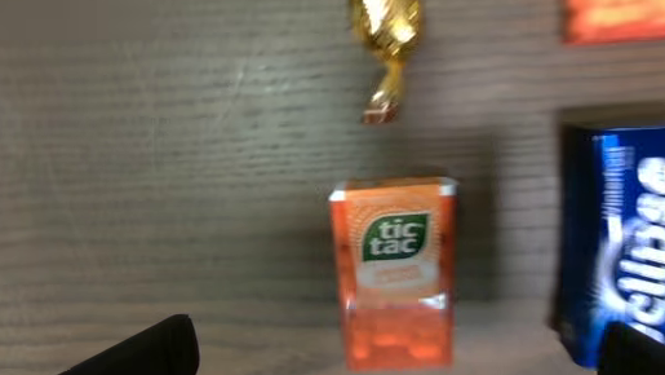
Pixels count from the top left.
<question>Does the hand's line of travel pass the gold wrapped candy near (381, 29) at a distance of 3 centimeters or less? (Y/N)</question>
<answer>N</answer>
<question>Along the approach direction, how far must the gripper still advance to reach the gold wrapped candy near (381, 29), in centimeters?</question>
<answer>5.2 centimeters</answer>
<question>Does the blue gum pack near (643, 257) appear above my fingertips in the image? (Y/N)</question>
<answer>Y</answer>
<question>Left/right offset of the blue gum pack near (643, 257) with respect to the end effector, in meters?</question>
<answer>right: 0.074 meters</answer>
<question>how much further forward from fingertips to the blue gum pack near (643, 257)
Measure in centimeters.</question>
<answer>3.8 centimeters</answer>
